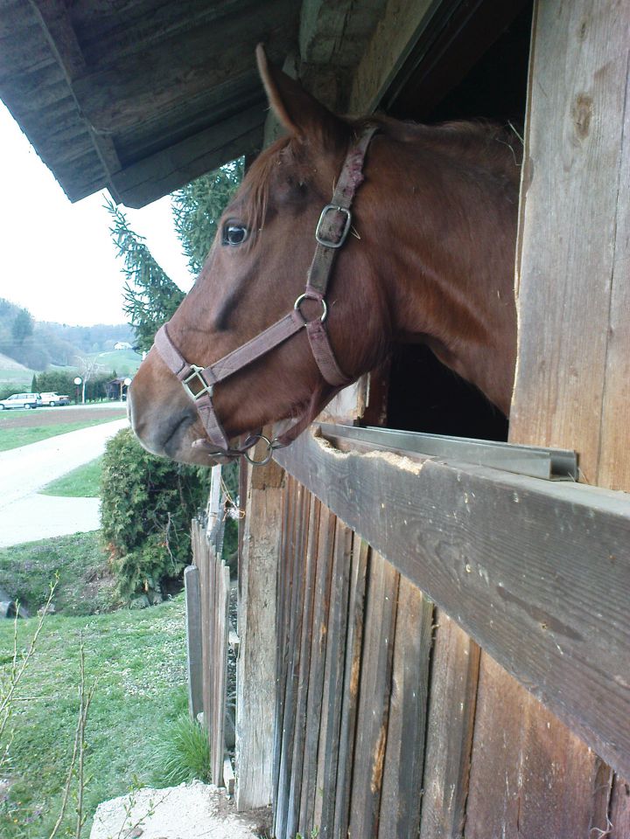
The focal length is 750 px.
<question>Please report the distance between the lens and the horse seen at (366, 291).
[A] 0.66 metres
[B] 0.19 metres
[C] 1.24 metres
[D] 0.35 metres</question>
<answer>[C]</answer>
<question>How much extra depth does the wooden fence seen at (208, 644) have over the halter seen at (283, 328)?
[A] 1.99 metres
[B] 4.36 metres</question>
<answer>[A]</answer>
<question>please estimate depth for the weathered wood plank seen at (257, 640)
[A] 4.37 metres
[B] 2.80 metres</question>
<answer>[B]</answer>
<question>Judging by depth only, is the surface at (553, 610) nearer to the viewer than the surface at (324, 186)?
[A] No
[B] Yes</question>
<answer>[B]</answer>
<question>camera to the surface at (567, 647) distance pls
[A] 0.46 metres
[B] 0.70 metres
[C] 1.07 metres</question>
<answer>[B]</answer>
